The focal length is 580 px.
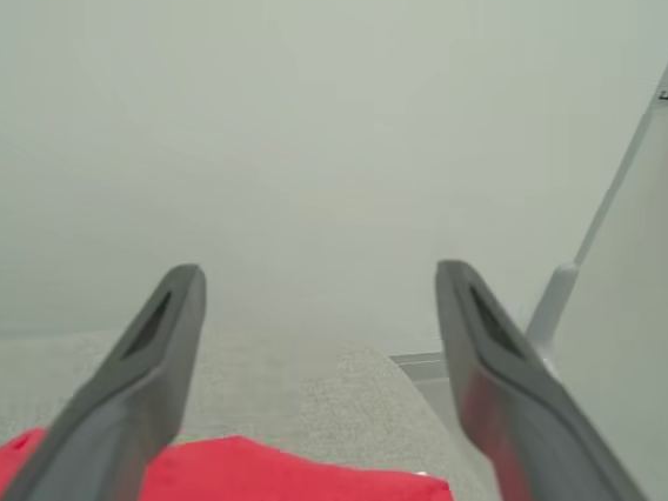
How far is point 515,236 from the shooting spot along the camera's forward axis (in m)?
0.86

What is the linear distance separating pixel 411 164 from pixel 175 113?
0.31 meters

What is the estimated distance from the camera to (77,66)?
535mm

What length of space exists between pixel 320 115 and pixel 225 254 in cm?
21.0

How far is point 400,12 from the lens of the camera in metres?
0.63

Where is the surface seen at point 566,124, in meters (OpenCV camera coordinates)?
(0.303, -0.165, 0.773)

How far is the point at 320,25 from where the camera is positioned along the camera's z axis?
1.984 feet

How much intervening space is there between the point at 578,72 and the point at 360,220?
325mm

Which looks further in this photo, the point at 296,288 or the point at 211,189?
the point at 296,288

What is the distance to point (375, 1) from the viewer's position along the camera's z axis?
614mm

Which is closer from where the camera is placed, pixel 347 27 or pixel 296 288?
pixel 347 27

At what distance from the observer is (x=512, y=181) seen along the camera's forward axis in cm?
80.5

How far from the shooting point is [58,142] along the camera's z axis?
569 mm

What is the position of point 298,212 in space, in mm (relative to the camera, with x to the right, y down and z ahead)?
(-46, -48, 730)

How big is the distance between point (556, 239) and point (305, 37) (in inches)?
18.94

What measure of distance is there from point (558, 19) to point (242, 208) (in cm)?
43.6

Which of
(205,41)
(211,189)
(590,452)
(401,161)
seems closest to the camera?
(590,452)

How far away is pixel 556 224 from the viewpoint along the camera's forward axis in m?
0.85

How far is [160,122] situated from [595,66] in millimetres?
519

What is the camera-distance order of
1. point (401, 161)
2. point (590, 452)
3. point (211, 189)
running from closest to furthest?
point (590, 452) → point (211, 189) → point (401, 161)

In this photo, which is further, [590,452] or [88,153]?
[88,153]

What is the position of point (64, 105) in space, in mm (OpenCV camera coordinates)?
(-265, -143, 551)

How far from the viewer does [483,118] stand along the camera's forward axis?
29.47 inches
